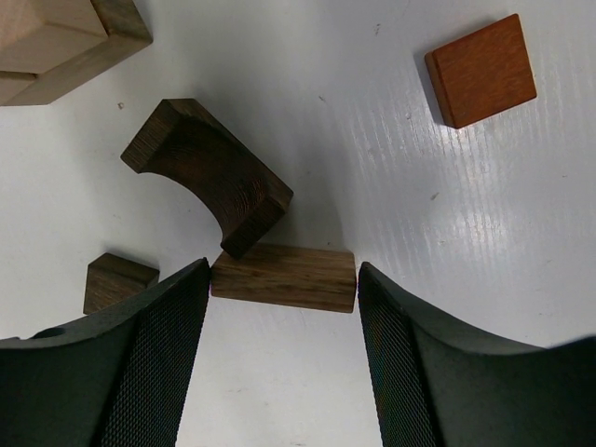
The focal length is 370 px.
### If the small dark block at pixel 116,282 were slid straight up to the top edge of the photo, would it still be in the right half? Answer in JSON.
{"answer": "no"}

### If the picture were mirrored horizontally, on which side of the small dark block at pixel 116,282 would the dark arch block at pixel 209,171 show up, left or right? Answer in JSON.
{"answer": "left"}

